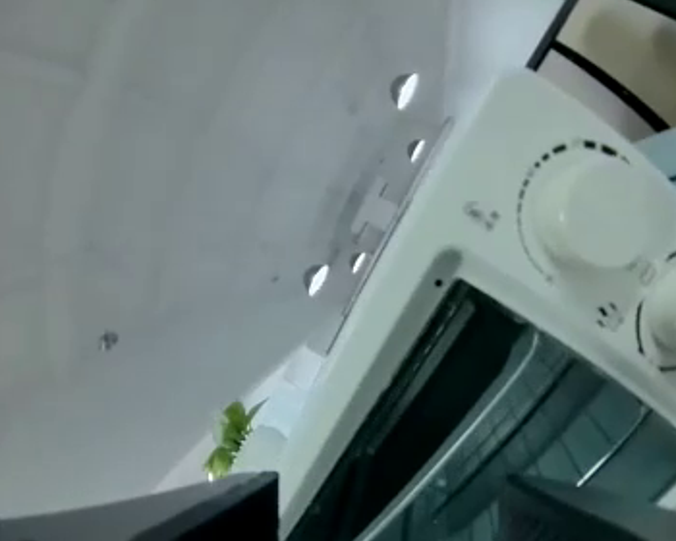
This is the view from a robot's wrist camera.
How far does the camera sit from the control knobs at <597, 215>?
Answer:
Around 7.1 centimeters.
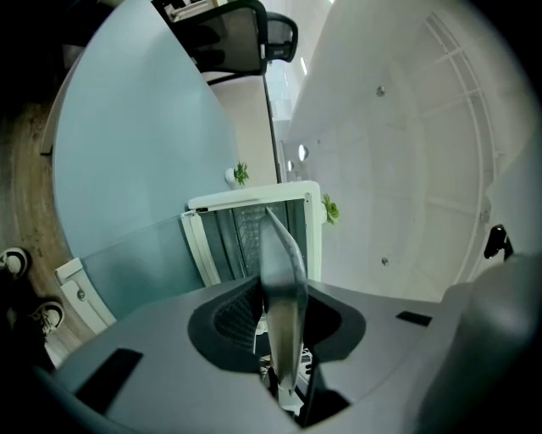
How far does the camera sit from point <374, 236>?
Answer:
Around 288.0 centimeters.
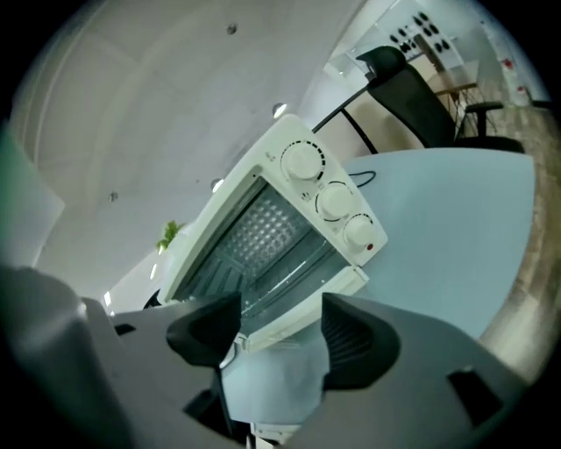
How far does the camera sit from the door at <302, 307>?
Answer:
Around 23.9 centimeters.
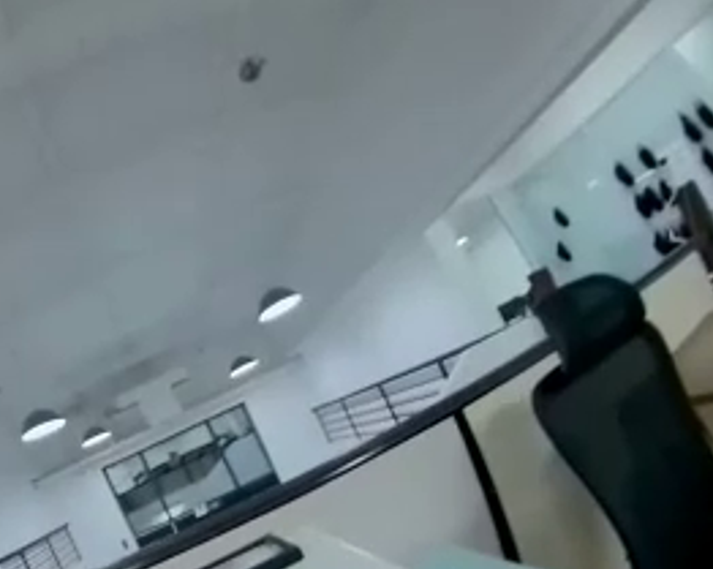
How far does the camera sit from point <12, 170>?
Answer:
Around 227.6 centimeters.
